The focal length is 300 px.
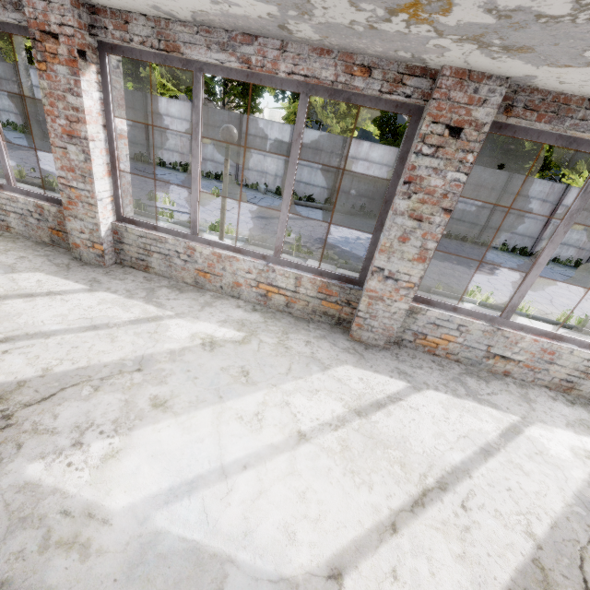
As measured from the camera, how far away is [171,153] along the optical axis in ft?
61.4

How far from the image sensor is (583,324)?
915cm

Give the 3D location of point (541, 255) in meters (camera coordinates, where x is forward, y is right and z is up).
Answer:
(3.50, 2.92, 0.46)

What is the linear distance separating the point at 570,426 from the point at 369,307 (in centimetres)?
275

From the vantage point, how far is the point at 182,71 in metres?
19.3

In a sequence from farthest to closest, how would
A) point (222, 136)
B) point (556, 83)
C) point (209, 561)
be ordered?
point (222, 136) → point (556, 83) → point (209, 561)

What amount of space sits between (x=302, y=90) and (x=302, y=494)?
3.97 metres

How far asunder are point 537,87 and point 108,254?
18.6 feet

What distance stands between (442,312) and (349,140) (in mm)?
15063

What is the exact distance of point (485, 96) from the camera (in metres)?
2.73

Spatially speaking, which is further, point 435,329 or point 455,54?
point 435,329

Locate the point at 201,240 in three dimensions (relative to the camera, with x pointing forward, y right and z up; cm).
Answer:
(441, -140, 82)

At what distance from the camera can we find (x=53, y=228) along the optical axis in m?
4.78

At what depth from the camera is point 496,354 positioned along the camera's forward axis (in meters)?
4.06

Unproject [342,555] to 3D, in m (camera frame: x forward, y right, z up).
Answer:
(2.03, 0.33, -1.79)

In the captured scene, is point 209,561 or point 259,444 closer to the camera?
point 209,561

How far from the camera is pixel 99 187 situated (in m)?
4.11

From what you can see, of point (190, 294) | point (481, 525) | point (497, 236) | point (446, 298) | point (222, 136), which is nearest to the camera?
point (481, 525)

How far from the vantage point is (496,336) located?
3947mm

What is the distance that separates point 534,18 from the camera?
160 centimetres

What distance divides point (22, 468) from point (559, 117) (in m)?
5.42

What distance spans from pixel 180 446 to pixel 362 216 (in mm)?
16473
